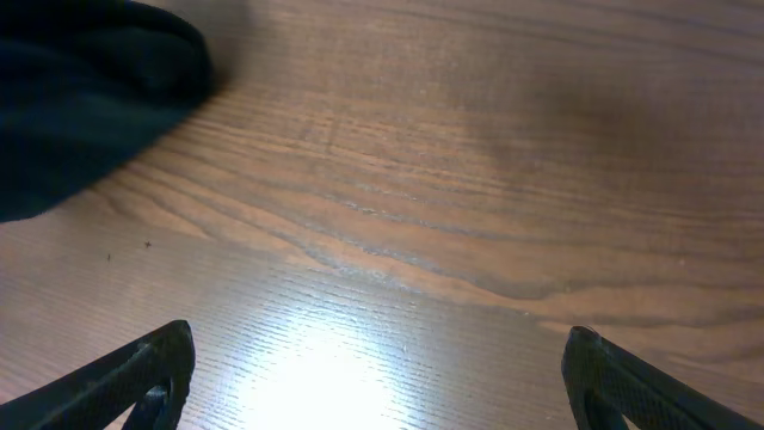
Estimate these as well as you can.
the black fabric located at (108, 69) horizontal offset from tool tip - 21.3cm left
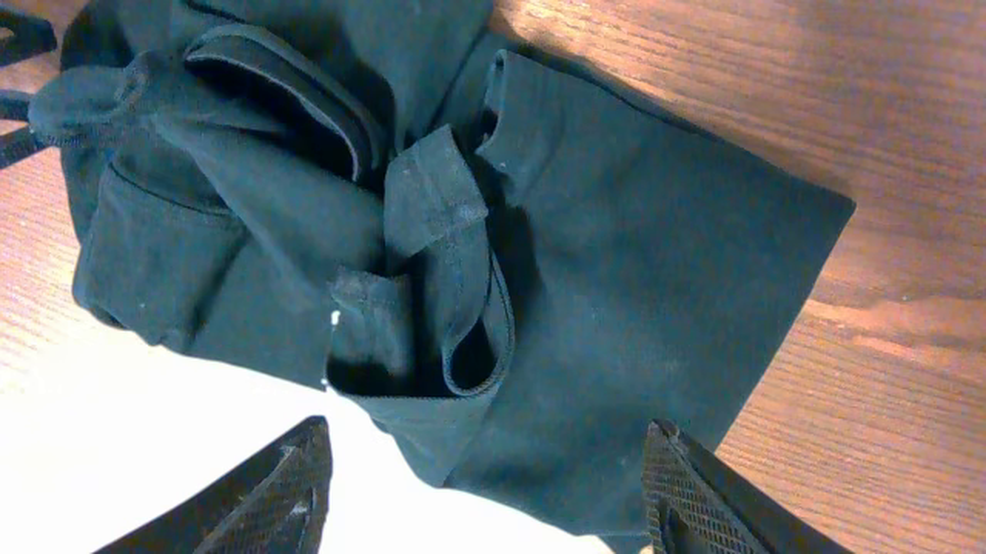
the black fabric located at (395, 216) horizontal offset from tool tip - 3.9cm left
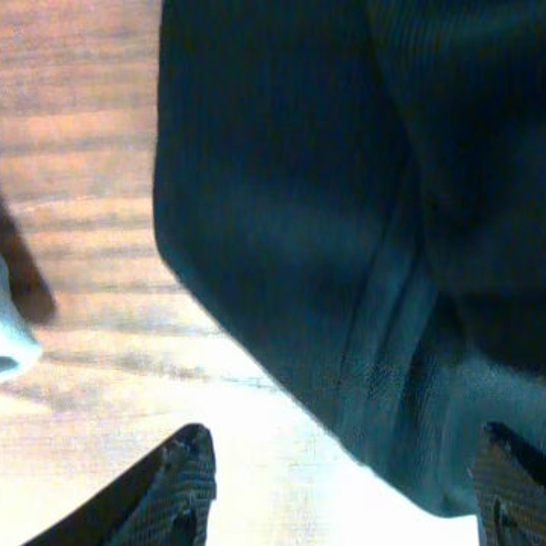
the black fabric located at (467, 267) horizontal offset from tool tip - 3.4cm right
